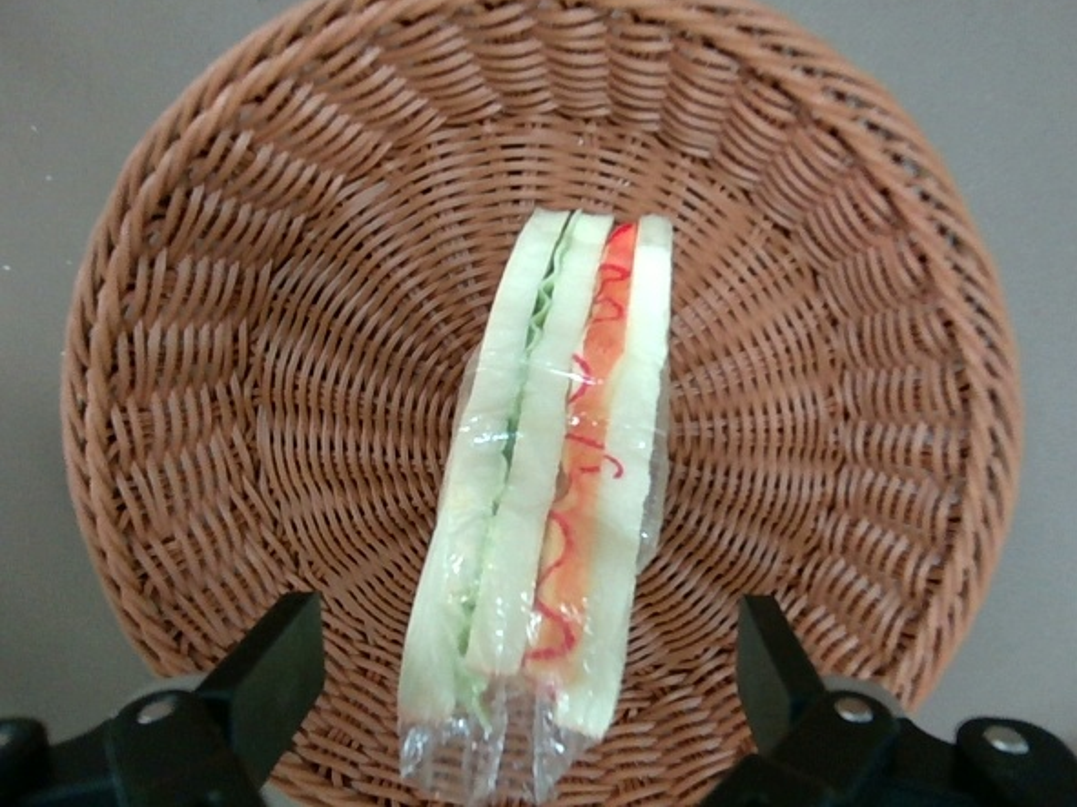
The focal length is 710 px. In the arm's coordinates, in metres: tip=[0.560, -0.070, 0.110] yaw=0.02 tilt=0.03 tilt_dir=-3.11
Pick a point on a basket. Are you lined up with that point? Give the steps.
Basket: at (276, 297)
Going straight down, the gripper lands at: (535, 605)
Gap right in the image ≈ -0.103 m
Gap up in the image ≈ 0.067 m
Image right, in the arm's axes = (cos(yaw), sin(yaw)) = (cos(0.02), sin(0.02)) = (1.000, 0.020)
Image up, in the arm's axes = (-sin(yaw), cos(yaw)) = (-0.020, 1.000)
Move = gap right × image right + gap up × image up = -0.103 × (1.000, 0.020) + 0.067 × (-0.020, 1.000) = (-0.104, 0.065) m
New position = tip + move = (0.560, -0.070) + (-0.104, 0.065) = (0.456, -0.005) m
Length of the move = √((-0.104)² + 0.065²) = 0.123 m
Lined up (within 0.02 m)? 0.123 ≥ 0.02, so no
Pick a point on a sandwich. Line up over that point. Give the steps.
Sandwich: at (547, 516)
Going straight down, the gripper lands at: (535, 605)
Gap right in the image ≈ 0.002 m
Gap up in the image ≈ 0.019 m
Image right, in the arm's axes = (cos(yaw), sin(yaw)) = (cos(0.02), sin(0.02)) = (1.000, 0.020)
Image up, in the arm's axes = (-sin(yaw), cos(yaw)) = (-0.020, 1.000)
Move = gap right × image right + gap up × image up = 0.002 × (1.000, 0.020) + 0.019 × (-0.020, 1.000) = (0.002, 0.019) m
New position = tip + move = (0.560, -0.070) + (0.002, 0.019) = (0.562, -0.051) m
Length of the move = √(0.002² + 0.019²) = 0.019 m
Lined up already (within 0.02 m)? 0.019 < 0.02, so yes
